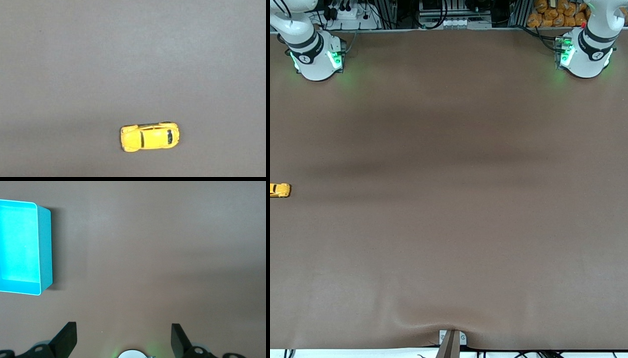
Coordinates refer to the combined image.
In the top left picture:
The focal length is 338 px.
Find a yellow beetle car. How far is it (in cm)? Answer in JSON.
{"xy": [149, 137], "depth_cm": 60.5}
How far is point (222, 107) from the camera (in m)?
0.631
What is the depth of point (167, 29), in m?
0.607
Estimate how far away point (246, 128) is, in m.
0.637
